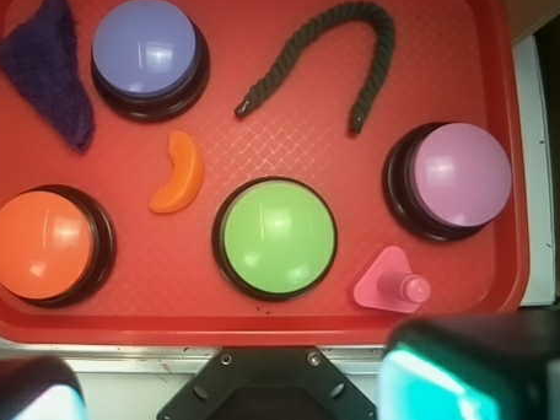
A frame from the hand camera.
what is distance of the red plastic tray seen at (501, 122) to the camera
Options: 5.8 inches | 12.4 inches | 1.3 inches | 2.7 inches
12.4 inches
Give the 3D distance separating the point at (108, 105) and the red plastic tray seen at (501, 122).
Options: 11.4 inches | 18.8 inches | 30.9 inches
11.4 inches
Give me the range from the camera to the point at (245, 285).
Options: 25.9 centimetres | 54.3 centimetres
25.9 centimetres
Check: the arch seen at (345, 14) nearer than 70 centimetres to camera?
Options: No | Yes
Yes
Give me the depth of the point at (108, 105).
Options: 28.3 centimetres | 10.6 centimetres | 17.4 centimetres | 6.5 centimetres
28.3 centimetres
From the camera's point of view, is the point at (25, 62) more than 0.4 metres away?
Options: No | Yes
No
